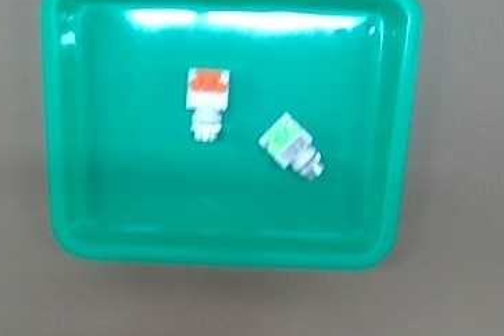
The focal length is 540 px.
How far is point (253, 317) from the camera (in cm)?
57.0
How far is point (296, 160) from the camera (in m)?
0.498
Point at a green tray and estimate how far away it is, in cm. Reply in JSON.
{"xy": [84, 163], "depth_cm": 52.8}
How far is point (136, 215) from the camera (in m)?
0.544
